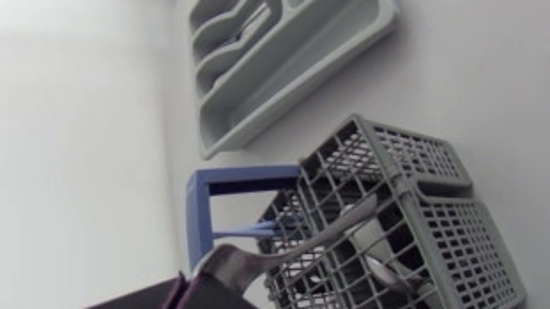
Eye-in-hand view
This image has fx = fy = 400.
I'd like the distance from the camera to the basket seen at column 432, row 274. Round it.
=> 20cm
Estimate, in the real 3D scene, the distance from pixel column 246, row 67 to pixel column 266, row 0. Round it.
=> 9cm
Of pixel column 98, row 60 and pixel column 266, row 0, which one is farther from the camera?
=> pixel column 98, row 60
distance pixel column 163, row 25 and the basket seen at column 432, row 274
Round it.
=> 106cm
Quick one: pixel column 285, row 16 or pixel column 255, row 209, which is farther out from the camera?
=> pixel column 255, row 209
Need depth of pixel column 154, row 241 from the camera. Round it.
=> 78cm
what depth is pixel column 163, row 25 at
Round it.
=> 108cm
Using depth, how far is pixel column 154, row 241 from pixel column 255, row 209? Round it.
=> 32cm
